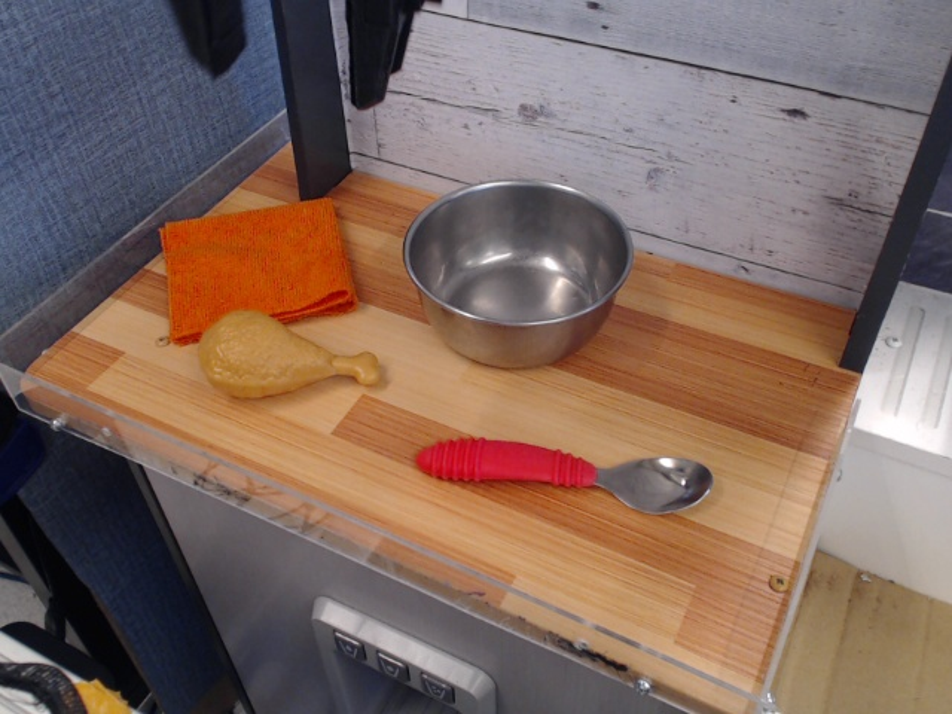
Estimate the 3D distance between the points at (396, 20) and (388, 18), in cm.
0.4
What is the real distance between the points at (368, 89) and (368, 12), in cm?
2.9
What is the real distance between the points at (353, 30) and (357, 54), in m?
0.009
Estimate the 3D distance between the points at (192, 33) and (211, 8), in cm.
1.1
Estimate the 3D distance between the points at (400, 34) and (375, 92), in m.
0.024
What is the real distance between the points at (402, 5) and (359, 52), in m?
0.020
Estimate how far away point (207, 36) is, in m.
0.296
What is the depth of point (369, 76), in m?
0.293
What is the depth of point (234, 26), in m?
0.313
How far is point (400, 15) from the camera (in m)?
0.281
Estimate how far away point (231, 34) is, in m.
0.312
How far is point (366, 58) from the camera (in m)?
0.287
